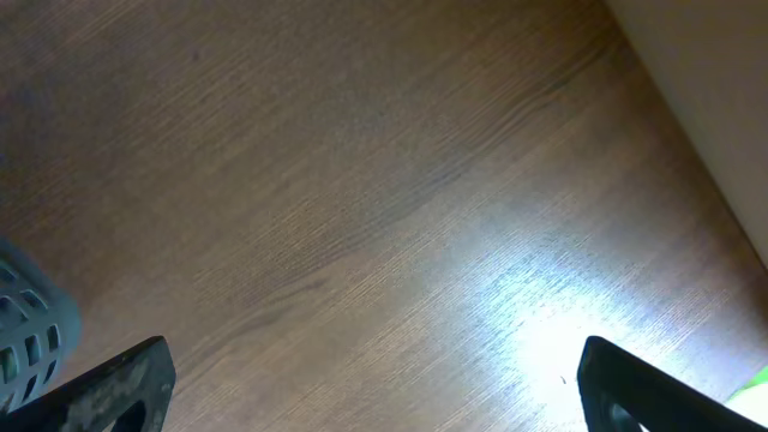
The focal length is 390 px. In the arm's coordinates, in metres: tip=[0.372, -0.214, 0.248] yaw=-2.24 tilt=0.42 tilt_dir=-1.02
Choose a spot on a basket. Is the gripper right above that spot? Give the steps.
Basket: pixel (24, 324)
Where the gripper would land: (337, 243)
Error right in the picture ≈ -0.200 m
Error up in the picture ≈ -0.041 m
Picture right, in the arm's axes = (cos(yaw), sin(yaw)) = (cos(-2.24), sin(-2.24)) = (-0.620, -0.784)
Picture up, in the arm's axes = (-sin(yaw), cos(yaw)) = (0.784, -0.620)
Move = error right * picture right + error up * picture up = -0.200 * (-0.620, -0.784) + (-0.041) * (0.784, -0.620) = (0.092, 0.182) m
Goal = tip + move = (0.372, -0.214) + (0.092, 0.182) = (0.464, -0.032) m
Distance to move = sqrt(0.092^2 + 0.182^2) = 0.204 m
Lined up (within 0.02 m)? 0.204 >= 0.02, so no
